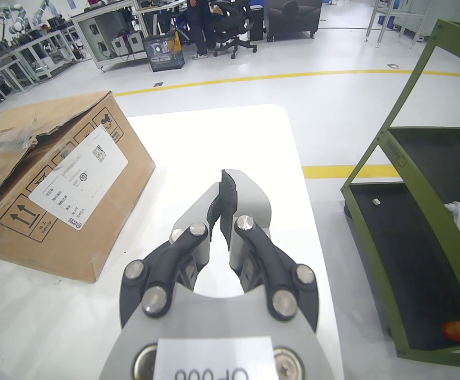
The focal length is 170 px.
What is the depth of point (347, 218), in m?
0.849
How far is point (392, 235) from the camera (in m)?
0.647
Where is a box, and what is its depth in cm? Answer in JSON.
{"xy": [76, 168], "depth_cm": 20.6}
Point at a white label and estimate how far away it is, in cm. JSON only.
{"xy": [72, 190], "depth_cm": 20.4}
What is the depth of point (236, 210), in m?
0.101
